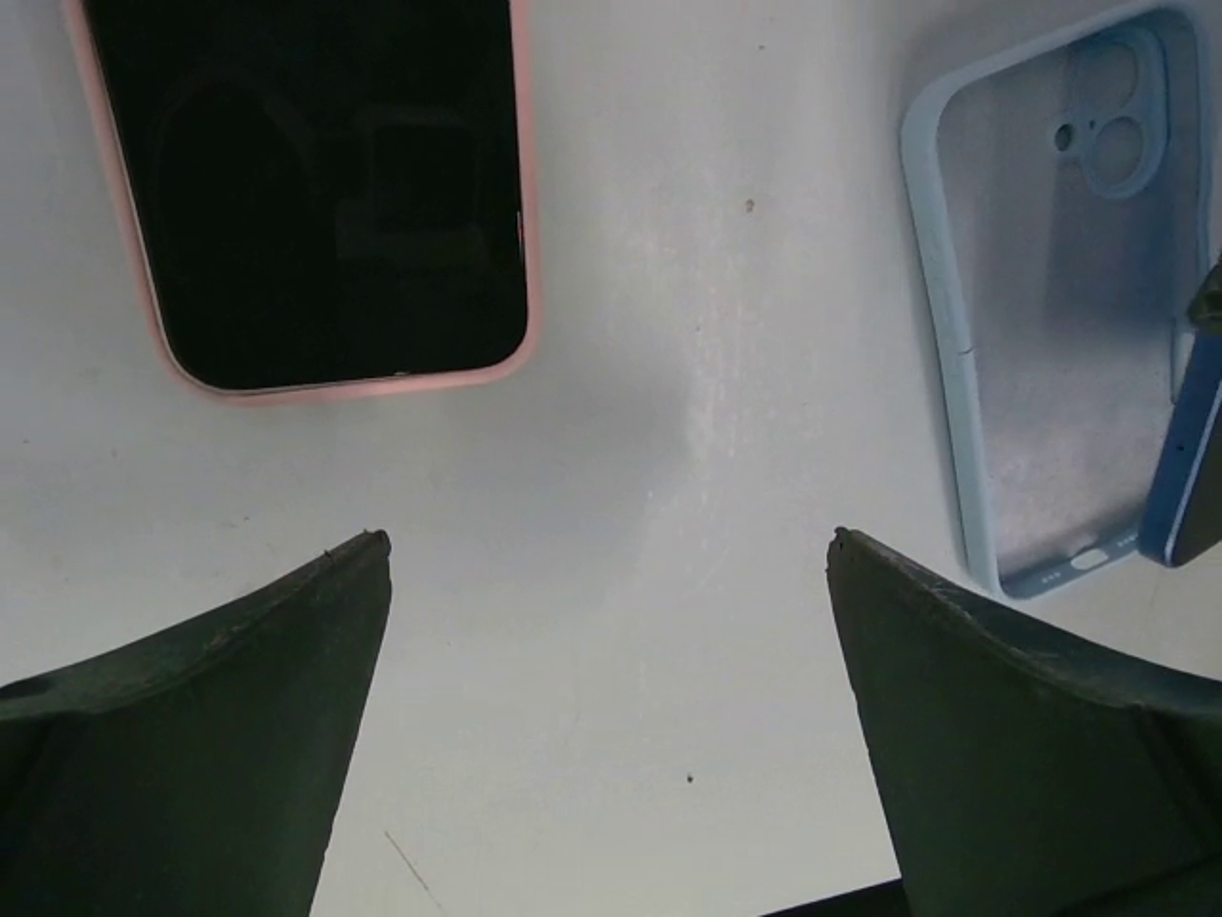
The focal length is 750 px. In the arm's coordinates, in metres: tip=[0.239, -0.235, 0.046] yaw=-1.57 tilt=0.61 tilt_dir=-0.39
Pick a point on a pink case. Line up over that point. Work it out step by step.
Pink case: at (100, 85)
Going straight down, the gripper lands at: (570, 490)
Offset right in the image ~ -0.081 m
Offset up in the image ~ 0.086 m
Image right, in the arm's axes = (cos(yaw), sin(yaw)) = (cos(-1.57), sin(-1.57)) = (0.001, -1.000)
Image up, in the arm's axes = (-sin(yaw), cos(yaw)) = (1.000, 0.001)
Move = offset right * image right + offset up * image up = -0.081 * (0.001, -1.000) + 0.086 * (1.000, 0.001) = (0.086, 0.081) m
Target = tip + move = (0.239, -0.235) + (0.086, 0.081) = (0.325, -0.154) m
Length of the move = sqrt(0.086**2 + 0.081**2) = 0.118 m
Lined up already (within 0.02 m)? 0.118 >= 0.02, so no
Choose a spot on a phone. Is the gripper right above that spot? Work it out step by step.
Phone: at (319, 161)
Going straight down, the gripper lands at: (570, 490)
Offset right in the image ~ -0.048 m
Offset up in the image ~ 0.074 m
Image right, in the arm's axes = (cos(yaw), sin(yaw)) = (cos(-1.57), sin(-1.57)) = (0.001, -1.000)
Image up, in the arm's axes = (-sin(yaw), cos(yaw)) = (1.000, 0.001)
Move = offset right * image right + offset up * image up = -0.048 * (0.001, -1.000) + 0.074 * (1.000, 0.001) = (0.074, 0.048) m
Target = tip + move = (0.239, -0.235) + (0.074, 0.048) = (0.313, -0.187) m
Length of the move = sqrt(0.074**2 + 0.048**2) = 0.088 m
Lined up (within 0.02 m)? 0.088 >= 0.02, so no
